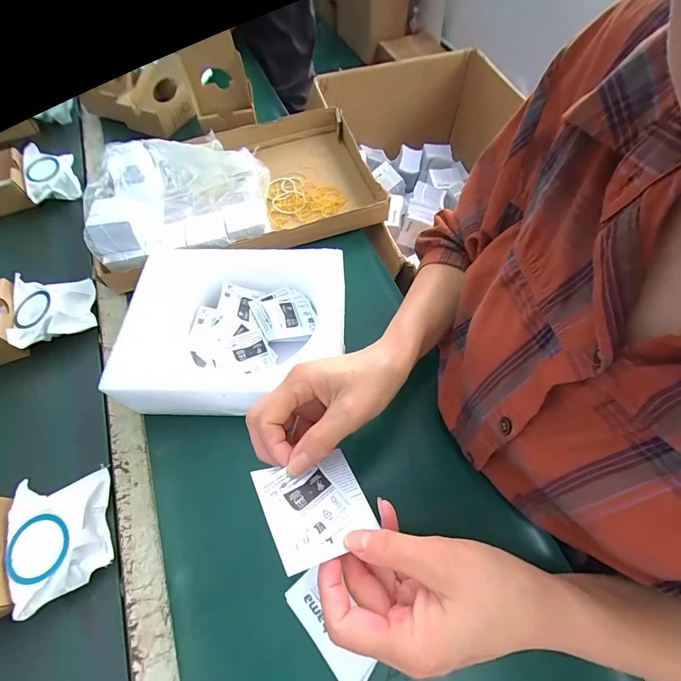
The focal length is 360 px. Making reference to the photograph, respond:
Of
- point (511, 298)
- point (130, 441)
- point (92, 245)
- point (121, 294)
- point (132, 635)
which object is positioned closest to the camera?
point (511, 298)

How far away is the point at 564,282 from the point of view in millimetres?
220

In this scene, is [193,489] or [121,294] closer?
[193,489]

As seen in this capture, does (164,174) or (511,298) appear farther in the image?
(164,174)

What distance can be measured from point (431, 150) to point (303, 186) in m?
0.461

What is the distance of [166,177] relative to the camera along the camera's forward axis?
1.746ft

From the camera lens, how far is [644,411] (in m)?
0.185

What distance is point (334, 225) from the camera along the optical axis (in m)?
0.506

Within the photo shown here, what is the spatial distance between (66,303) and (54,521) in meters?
0.275

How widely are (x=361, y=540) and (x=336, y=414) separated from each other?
3.21 inches

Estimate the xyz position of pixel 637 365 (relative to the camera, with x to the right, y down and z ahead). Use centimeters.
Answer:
(15.1, 1.3, 18.1)

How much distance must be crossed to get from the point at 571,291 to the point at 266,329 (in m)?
0.302

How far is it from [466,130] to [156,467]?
113.1cm

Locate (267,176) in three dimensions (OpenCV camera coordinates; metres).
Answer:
(-0.108, -0.242, 0.526)

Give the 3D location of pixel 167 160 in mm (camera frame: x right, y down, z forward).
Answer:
(-265, -276, 545)

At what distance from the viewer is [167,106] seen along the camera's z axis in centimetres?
63.9

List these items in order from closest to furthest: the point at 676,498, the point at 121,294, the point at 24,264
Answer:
the point at 676,498, the point at 121,294, the point at 24,264

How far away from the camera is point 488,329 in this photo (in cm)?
27.3

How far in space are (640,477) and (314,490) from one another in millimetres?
194

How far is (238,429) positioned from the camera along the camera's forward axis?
0.392 meters

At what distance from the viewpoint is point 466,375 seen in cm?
30.2

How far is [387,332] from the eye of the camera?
0.324 m

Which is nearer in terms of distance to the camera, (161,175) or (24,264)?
(161,175)
